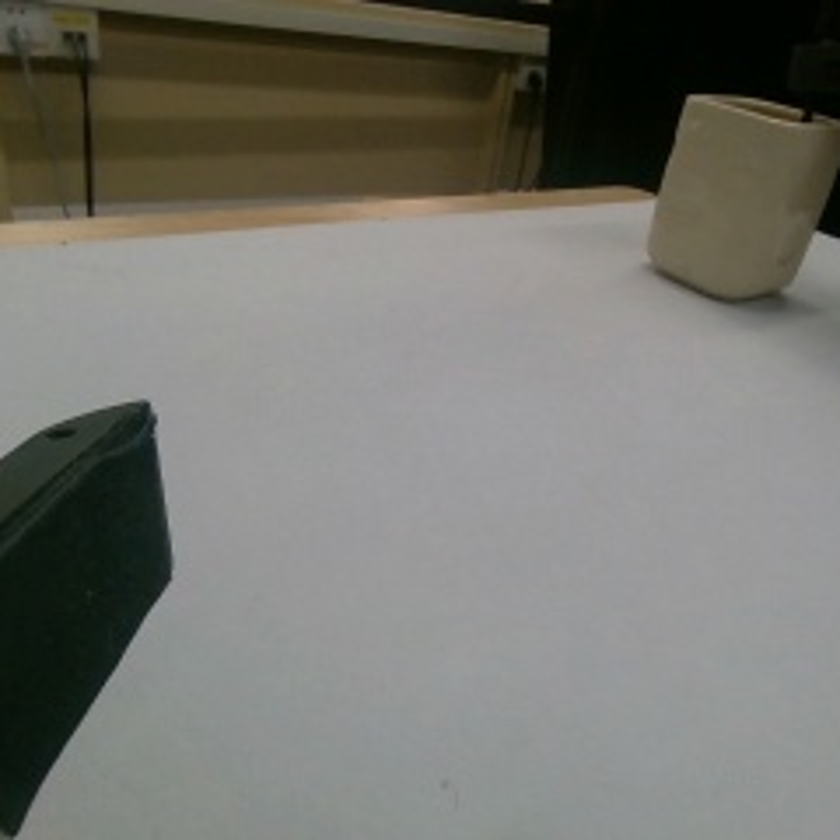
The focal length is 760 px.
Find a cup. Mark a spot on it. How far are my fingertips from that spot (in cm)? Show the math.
Where the fingertips would meet: pixel (523, 470), depth ≈ 11.4 cm
Cup: pixel (754, 159), depth ≈ 43.0 cm
Ahead = object depth - fingertip depth = 43.0 - 11.4 = 31.6 cm
Right of the fingertips ≈ 15.8 cm
Down from the fingertips ≈ -15.6 cm
Total distance = √(ahead² + right² + down²) = √(31.6² + 15.8² + (-15.6)²) = 38.6 cm
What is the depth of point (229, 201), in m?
1.645
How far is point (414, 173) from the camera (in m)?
1.872
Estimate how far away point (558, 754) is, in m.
0.179
